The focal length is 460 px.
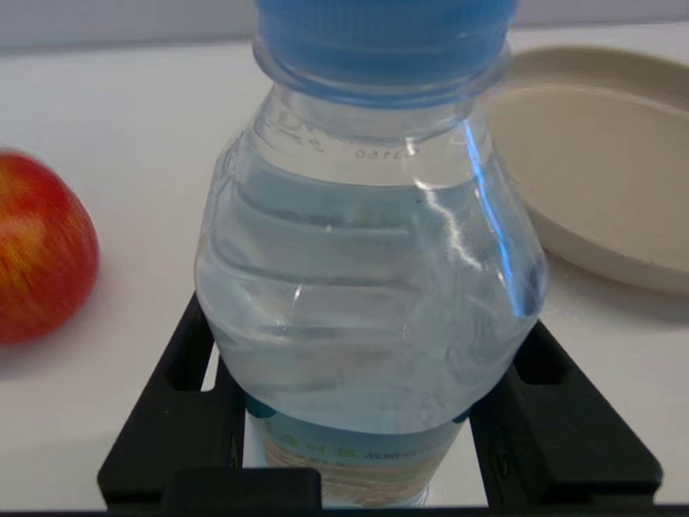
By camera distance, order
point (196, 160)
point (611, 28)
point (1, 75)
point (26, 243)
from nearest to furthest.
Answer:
point (26, 243), point (196, 160), point (1, 75), point (611, 28)

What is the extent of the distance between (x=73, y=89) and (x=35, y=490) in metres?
0.299

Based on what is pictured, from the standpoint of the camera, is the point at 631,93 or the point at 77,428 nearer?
the point at 77,428

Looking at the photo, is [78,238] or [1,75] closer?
[78,238]

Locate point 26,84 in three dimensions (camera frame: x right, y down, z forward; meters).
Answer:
(-0.251, -0.137, 0.347)

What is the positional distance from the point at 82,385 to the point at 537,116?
0.342m

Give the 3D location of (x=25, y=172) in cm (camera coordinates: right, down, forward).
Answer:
(-13.3, -3.6, 18.4)

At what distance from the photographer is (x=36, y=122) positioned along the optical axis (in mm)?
317

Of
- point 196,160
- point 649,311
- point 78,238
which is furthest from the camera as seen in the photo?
point 196,160

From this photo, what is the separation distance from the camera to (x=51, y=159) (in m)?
0.293

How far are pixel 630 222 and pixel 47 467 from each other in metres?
0.329

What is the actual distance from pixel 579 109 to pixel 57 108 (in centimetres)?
39.2

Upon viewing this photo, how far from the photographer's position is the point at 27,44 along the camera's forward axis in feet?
1.217

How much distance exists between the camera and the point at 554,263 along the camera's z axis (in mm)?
268

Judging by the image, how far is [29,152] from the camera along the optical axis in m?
0.295

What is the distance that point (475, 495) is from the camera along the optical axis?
0.185 metres

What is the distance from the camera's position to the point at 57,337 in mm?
211

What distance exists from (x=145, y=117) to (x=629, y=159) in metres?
0.343

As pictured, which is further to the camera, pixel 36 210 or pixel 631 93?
pixel 631 93

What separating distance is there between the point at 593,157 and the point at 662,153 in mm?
51

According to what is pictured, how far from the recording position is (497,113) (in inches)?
13.63

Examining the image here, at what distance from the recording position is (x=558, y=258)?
10.64 inches

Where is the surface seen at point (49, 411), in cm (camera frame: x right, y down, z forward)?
(-12.7, 6.6, 18.9)
